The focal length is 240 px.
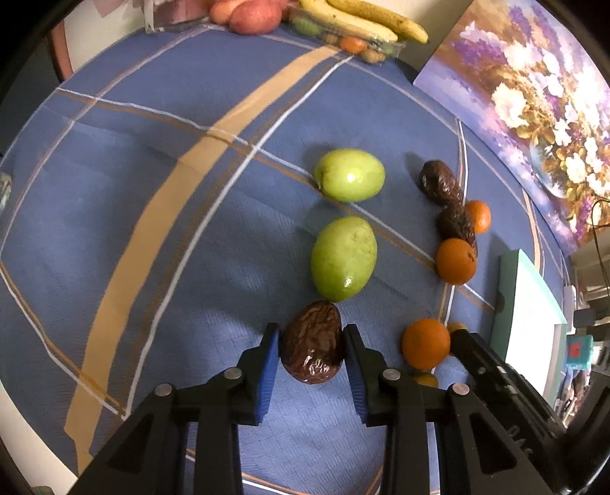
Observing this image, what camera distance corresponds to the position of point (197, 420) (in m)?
0.06

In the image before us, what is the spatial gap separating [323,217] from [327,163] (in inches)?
1.48

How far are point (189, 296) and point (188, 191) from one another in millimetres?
69

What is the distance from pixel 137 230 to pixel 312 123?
0.16m

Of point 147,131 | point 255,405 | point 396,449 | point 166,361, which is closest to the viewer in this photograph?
point 396,449

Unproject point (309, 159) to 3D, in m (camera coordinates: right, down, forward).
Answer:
(0.001, -0.082, 0.164)

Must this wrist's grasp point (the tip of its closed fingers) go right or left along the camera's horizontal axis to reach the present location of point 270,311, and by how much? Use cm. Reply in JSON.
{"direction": "left", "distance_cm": 2.2}

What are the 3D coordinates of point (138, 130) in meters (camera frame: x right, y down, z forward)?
(-0.144, -0.116, 0.133)

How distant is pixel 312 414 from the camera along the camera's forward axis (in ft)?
0.41

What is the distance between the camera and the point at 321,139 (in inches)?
6.78

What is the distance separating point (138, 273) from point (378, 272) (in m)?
0.16

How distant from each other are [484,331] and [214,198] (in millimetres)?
264

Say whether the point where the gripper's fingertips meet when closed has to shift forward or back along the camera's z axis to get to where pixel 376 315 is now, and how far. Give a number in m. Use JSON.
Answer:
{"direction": "forward", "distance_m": 0.021}

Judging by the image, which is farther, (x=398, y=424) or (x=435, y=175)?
(x=435, y=175)

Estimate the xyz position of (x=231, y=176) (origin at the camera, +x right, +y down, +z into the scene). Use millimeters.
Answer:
(-53, -62, 146)

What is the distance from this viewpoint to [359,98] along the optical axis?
0.20m

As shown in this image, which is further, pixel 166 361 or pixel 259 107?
pixel 259 107

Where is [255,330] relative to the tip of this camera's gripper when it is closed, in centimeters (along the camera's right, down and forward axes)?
(-3.0, 0.2, -0.1)

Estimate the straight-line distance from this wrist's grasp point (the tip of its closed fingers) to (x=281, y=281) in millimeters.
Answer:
32

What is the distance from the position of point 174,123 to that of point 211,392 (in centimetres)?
19.4

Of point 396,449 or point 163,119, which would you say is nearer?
point 396,449

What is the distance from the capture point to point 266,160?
155mm

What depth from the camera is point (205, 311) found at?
0.12m

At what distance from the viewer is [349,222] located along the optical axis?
12.8 cm

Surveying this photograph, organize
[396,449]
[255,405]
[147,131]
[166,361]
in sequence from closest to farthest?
[396,449] → [255,405] → [166,361] → [147,131]

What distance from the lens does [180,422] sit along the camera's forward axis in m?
0.06

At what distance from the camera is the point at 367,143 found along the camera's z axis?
185mm
